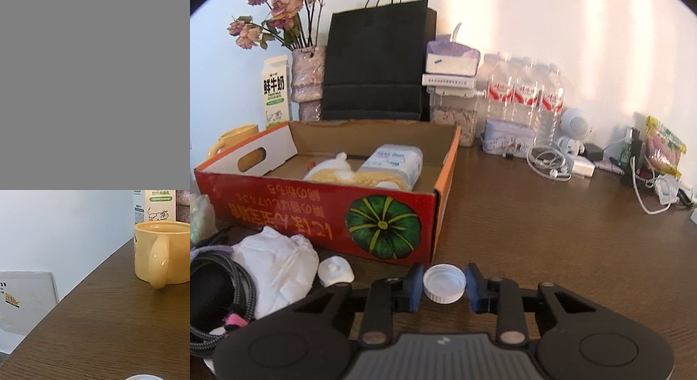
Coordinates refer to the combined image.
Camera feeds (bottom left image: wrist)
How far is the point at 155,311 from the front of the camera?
26.7 cm

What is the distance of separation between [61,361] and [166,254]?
17.0 centimetres

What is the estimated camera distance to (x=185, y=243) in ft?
0.98

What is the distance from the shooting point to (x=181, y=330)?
22.7 cm

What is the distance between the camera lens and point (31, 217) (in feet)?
2.74

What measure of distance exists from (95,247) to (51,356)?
588mm

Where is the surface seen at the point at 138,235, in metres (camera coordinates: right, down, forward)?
(0.058, -0.071, 0.326)

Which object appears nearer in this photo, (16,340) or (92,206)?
(92,206)

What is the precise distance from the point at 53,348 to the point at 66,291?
2.237ft

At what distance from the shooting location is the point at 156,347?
0.21 metres

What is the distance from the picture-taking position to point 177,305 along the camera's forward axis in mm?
272

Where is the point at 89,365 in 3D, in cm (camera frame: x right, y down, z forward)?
(-0.6, 7.0, 20.1)

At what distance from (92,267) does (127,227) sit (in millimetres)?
189

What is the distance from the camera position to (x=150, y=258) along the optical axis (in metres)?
0.27

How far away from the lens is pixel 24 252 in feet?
3.01

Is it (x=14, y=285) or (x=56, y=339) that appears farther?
(x=14, y=285)

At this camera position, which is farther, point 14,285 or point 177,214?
point 14,285
